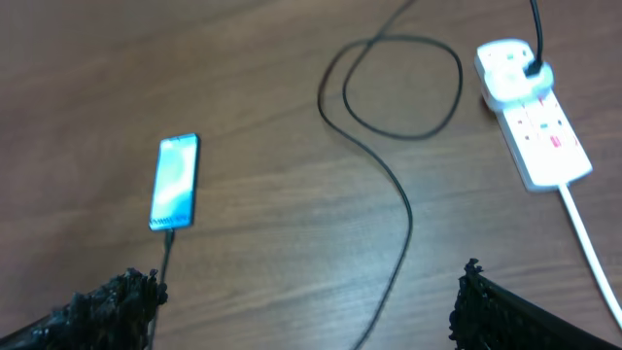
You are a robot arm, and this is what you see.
Input: Are my fingertips within 500 millimetres of the power strip located at (547, 151)?
Output: yes
